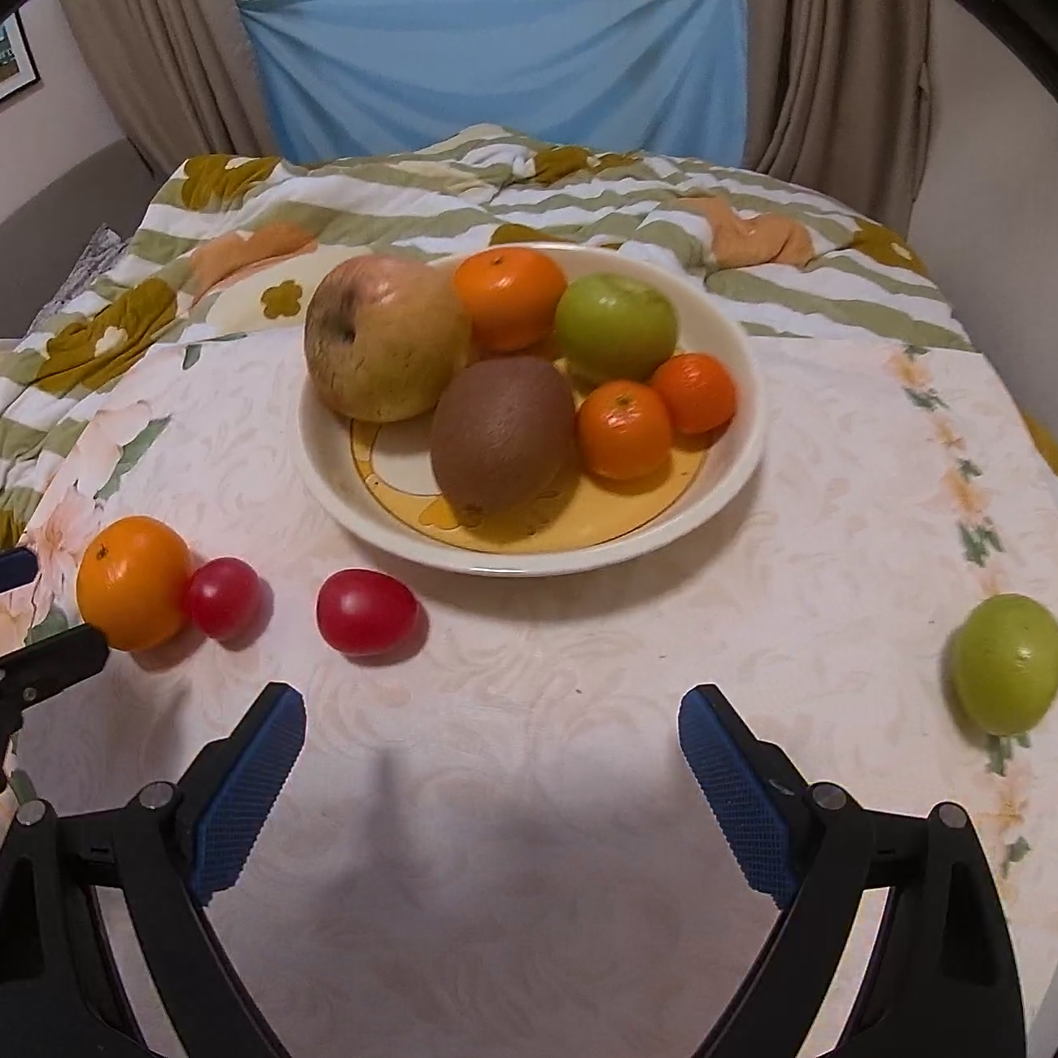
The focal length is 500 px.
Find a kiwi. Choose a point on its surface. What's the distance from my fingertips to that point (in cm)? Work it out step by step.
Where the fingertips would meet: at (493, 693), depth ≈ 12.9 cm
Kiwi: at (503, 420), depth ≈ 15.8 cm
Ahead = object depth - fingertip depth = 15.8 - 12.9 = 2.9 cm
Right of the fingertips ≈ 0.4 cm
Down from the fingertips ≈ -8.0 cm
Distance = sqrt(ahead^2 + right^2 + down^2) = sqrt(2.9^2 + 0.4^2 + (-8.0)^2) = 8.5 cm
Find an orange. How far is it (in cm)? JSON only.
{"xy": [132, 574], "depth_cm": 15.5}
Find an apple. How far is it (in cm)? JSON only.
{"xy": [386, 336], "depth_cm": 16.2}
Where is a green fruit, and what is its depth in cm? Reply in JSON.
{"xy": [616, 328], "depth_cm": 17.5}
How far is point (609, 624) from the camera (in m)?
0.167
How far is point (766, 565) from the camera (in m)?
0.168
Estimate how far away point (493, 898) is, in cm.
12.8
